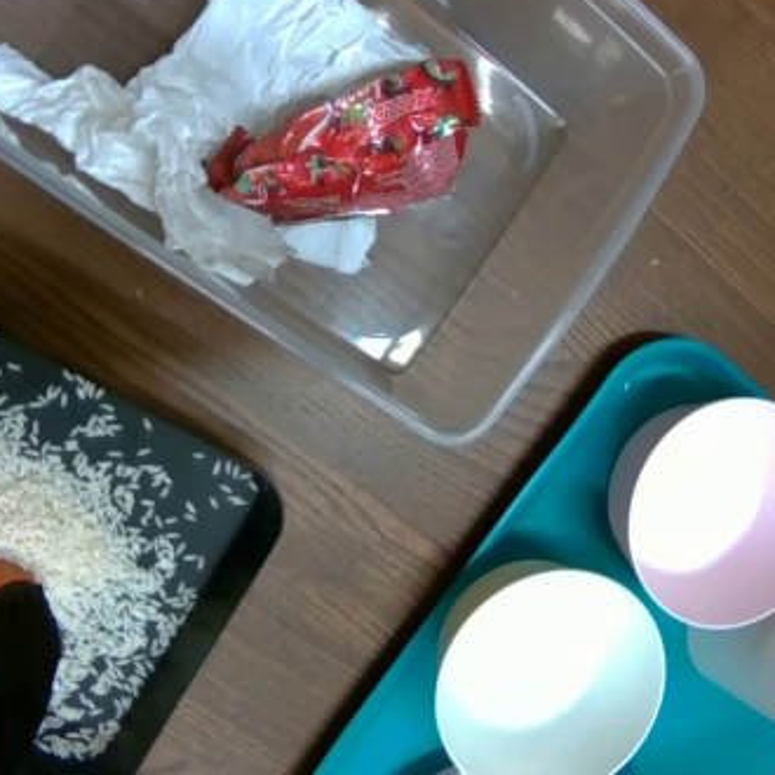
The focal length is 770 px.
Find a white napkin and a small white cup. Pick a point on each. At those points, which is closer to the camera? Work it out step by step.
White napkin: pixel (285, 43), depth ≈ 32.9 cm
Small white cup: pixel (550, 644), depth ≈ 40.7 cm
Compare the depths: 32.9 < 40.7
Closer: white napkin
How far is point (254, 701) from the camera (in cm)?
38.7
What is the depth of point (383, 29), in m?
0.360
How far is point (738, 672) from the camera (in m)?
0.404
